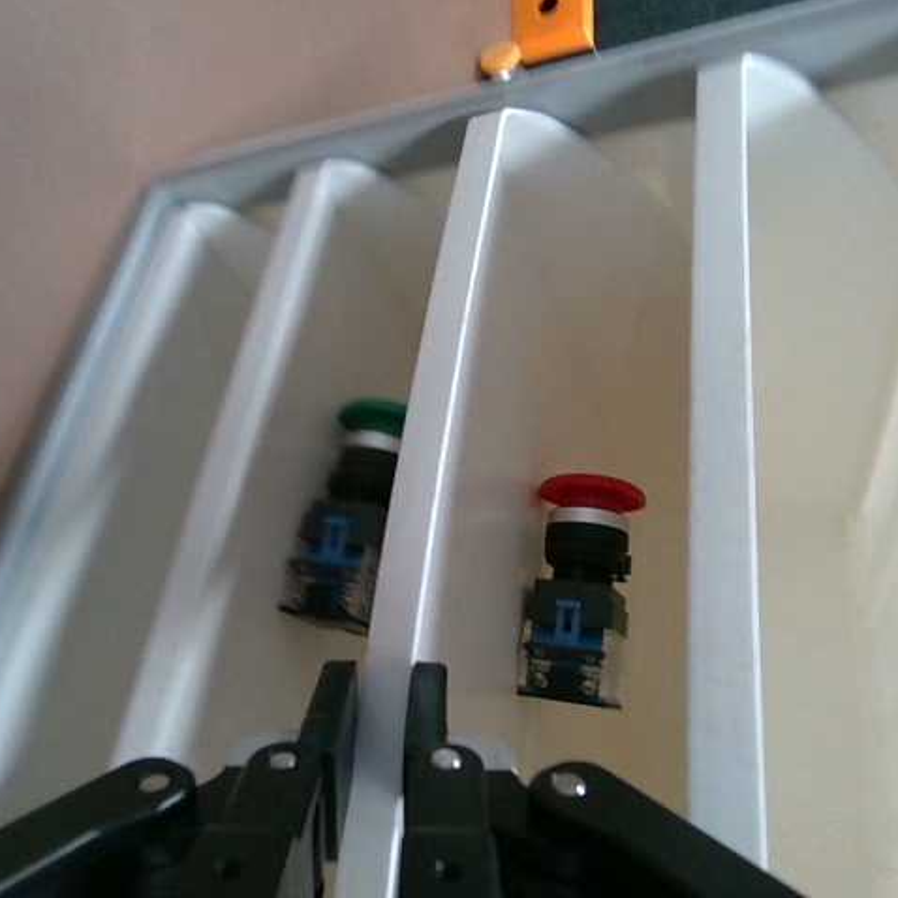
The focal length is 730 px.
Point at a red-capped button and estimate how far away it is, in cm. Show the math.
Location: (577, 489)
Edge pixels: (540, 486), (645, 497)
Size in pixels = sqrt((645 - 540)^2 + (497 - 486)^2) = 106 px
True size: about 3.9 cm
Distance = focal length * true size / size in pixels = 730 * 3.9 / 106 = 26.9 cm
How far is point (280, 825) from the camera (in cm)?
9.5
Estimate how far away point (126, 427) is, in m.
0.251
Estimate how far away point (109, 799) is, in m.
0.106
